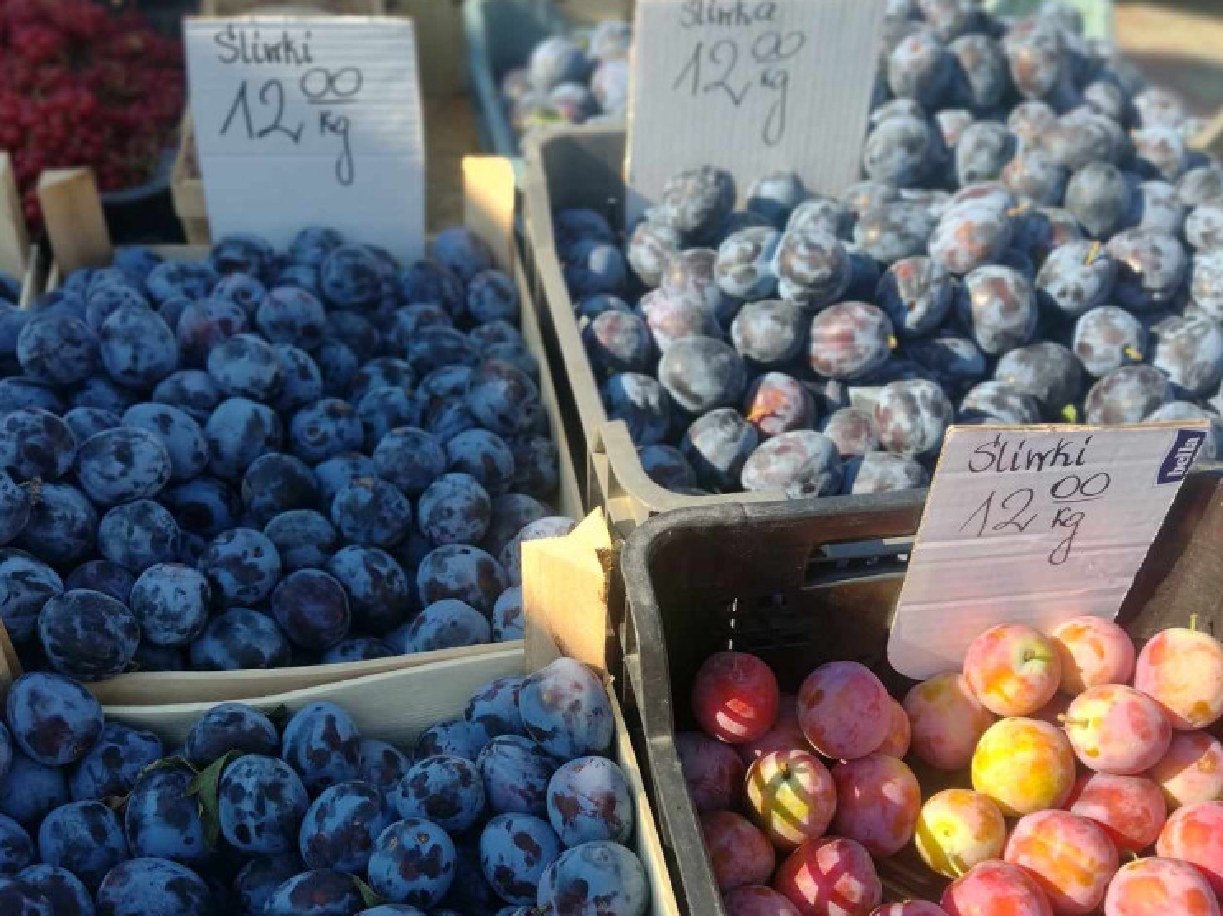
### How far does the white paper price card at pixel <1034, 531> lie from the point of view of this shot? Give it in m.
0.657 m

